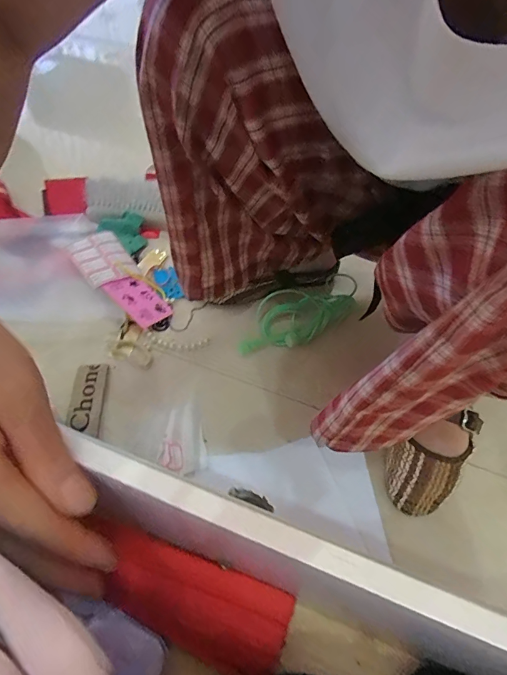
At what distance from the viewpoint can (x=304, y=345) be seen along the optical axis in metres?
0.565

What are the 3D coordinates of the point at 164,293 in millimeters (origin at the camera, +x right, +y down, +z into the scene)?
(-146, -72, 629)

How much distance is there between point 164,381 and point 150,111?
0.331m

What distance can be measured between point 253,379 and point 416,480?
0.237 m

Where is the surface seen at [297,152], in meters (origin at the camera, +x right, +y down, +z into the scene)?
(0.037, -0.155, 0.322)

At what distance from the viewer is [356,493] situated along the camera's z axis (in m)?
0.458

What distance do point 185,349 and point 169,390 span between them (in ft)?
0.242

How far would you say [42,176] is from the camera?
75.9 centimetres

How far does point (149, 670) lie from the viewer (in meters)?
0.205

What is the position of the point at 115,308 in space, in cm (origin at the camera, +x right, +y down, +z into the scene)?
(-20.9, -4.4, 58.6)

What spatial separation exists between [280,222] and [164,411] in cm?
27.9

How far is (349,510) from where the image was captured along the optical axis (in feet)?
1.482

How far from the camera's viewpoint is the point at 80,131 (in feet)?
2.580

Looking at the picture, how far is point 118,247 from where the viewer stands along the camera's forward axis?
657 millimetres

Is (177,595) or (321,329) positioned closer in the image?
(177,595)

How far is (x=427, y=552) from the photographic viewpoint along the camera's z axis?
1.390ft

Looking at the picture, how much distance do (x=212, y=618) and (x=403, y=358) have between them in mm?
191

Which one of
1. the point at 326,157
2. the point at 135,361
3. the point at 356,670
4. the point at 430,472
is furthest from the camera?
the point at 135,361

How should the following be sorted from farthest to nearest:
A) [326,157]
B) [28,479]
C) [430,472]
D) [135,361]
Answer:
[135,361], [430,472], [326,157], [28,479]

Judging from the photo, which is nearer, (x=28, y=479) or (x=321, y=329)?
(x=28, y=479)

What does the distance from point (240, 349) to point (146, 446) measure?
0.607 ft

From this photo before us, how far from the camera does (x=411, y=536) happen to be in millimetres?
434
